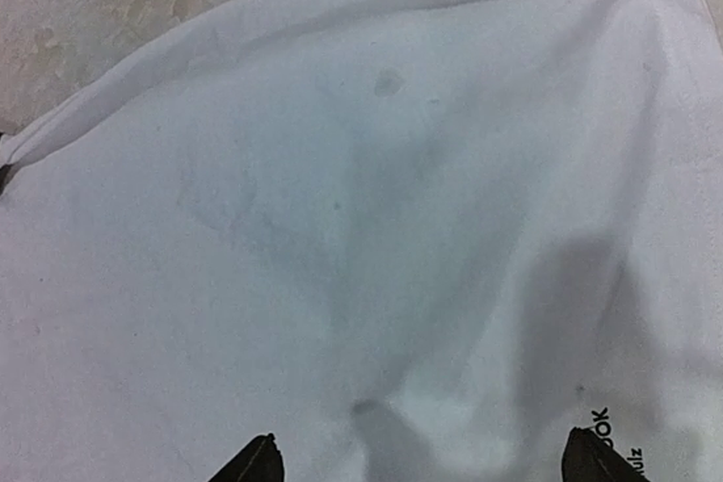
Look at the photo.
<question>Estimate depth: the wrinkled white cloth at <413, 217>. A rough figure will do.</question>
<answer>6 inches</answer>
<question>From the hand camera, give the wrinkled white cloth at <413, 217>'s vertical offset from the gripper centerline. A rough figure will do.</question>
<answer>1 inch up</answer>
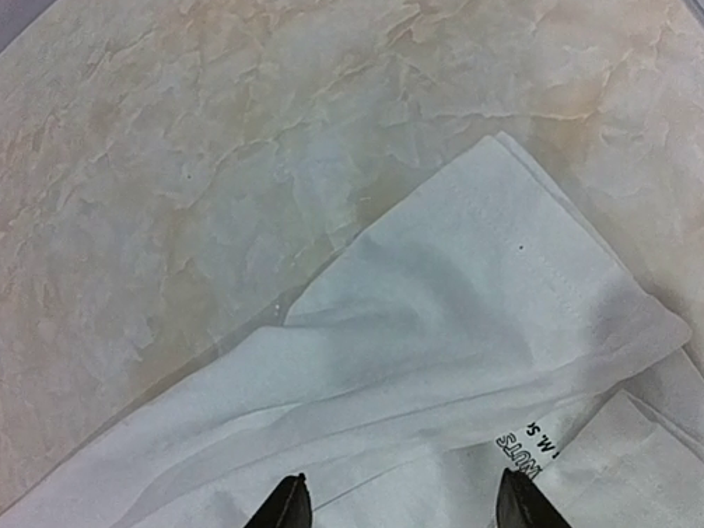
<question>Estimate depth: the white cloth at <475, 313>. A rough figure will do.</question>
<answer>7 inches</answer>
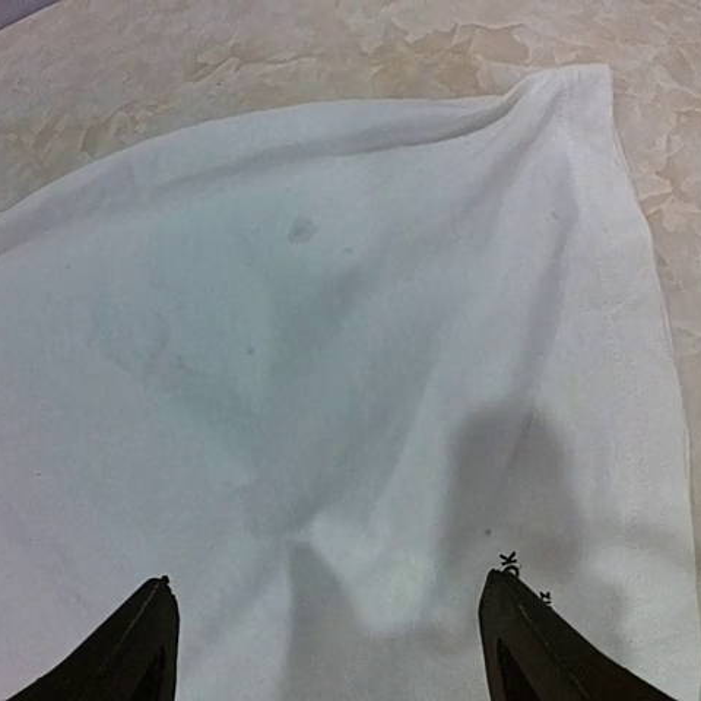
<question>Estimate depth: the wrinkled white cloth at <319, 364>. A rough figure will do.</question>
<answer>7 inches</answer>
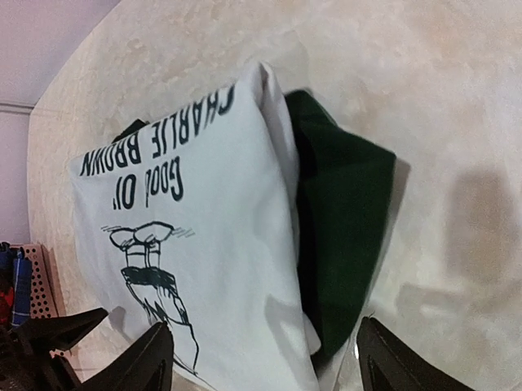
<question>Estimate depth: the white cloth at <185, 223>. A rough figure will do.</question>
<answer>7 inches</answer>
